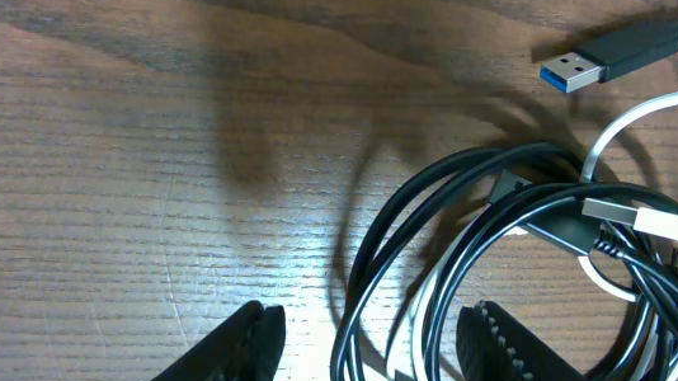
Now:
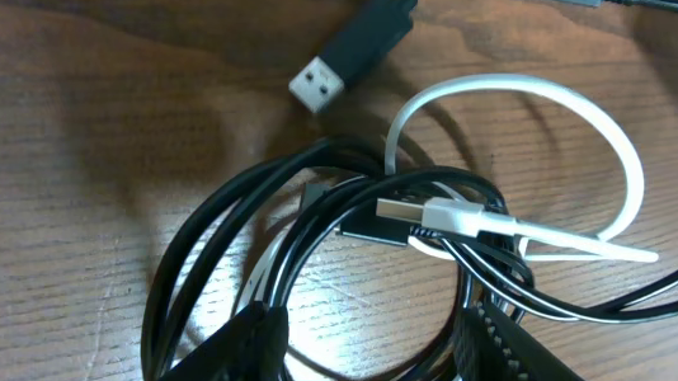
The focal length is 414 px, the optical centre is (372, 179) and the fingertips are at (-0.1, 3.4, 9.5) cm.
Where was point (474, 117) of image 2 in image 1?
[671, 153]
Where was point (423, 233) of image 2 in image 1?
[607, 249]
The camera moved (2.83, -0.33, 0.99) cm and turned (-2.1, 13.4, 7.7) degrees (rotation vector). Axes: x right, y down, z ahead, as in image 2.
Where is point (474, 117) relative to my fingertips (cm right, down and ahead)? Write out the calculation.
In image 1: (671, 153)
Lens distortion: small
With the camera's turn undone = (671, 153) rotated by (2.1, -13.4, -7.7) degrees = (538, 113)
Shift in x = 538 - 474 = 64 px
Pixels from centre = 538 - 372 = 166 px
Depth = (focal length × move right - pixels from centre × move ahead) / shift = (414 × 2.83 - 166 × 0.99) / 64 = (1171.62 - 164.34) / 64 = 1007.28 / 64 = 15.7 cm
Right of the camera = (x - centre x) × depth / focal length = (474 - 372) × 15.7 / 414 = 3.9 cm
Down from the camera = (y - centre y) × depth / focal length = (117 - 179) × 15.7 / 414 = -2.4 cm
Offset = (right, down, depth) - fingertips = (3.9, -2.4, 15.7) - (-0.1, 3.4, 9.5) = (4.0, -5.8, 6.2) cm
Between the fingers? no
